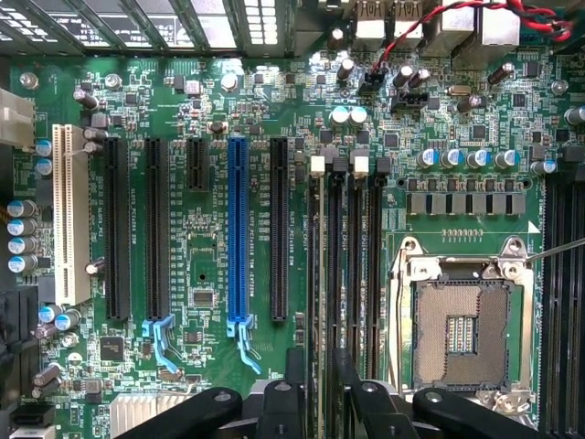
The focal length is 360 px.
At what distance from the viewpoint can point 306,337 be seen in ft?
0.619

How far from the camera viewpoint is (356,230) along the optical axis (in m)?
0.186

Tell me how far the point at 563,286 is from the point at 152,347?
0.220 metres

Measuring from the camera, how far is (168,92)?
18.4 cm

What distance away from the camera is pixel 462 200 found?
18.3 centimetres

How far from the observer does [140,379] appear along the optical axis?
0.188 m

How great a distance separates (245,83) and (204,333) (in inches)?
5.18

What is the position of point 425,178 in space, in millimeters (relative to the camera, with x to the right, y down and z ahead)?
(70, -23, 188)

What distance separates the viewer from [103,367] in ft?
0.614

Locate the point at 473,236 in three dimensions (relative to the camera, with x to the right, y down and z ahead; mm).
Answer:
(96, 7, 189)

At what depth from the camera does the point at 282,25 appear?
154mm

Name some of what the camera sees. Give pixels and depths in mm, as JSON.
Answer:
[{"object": "open processor socket", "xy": [471, 334], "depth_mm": 190}]

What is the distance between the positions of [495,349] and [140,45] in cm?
24.0

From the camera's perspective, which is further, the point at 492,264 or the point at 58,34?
the point at 492,264

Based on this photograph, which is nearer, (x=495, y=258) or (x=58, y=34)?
(x=58, y=34)

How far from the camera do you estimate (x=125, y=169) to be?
0.597 feet

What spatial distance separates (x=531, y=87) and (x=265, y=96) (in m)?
0.140
